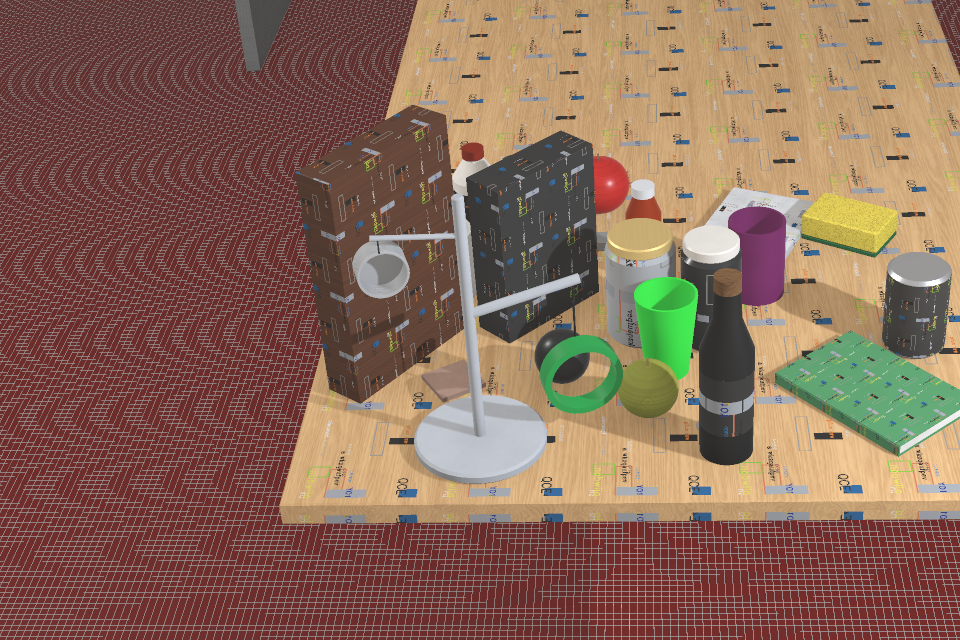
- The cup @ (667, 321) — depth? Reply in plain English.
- About 1.89 m.
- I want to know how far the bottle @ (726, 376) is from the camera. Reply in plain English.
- Around 1.74 m.
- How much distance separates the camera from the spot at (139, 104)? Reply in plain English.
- Around 4.65 m.
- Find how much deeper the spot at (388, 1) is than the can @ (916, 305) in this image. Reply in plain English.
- The spot at (388, 1) is 3.24 m farther back.
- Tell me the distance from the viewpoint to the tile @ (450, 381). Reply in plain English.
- Depth: 1.97 m.
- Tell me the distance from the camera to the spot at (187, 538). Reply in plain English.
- Roughly 3.06 m from the viewpoint.
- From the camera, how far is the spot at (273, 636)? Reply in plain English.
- That's 2.82 m.
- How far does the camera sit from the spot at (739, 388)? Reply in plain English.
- Roughly 1.75 m.
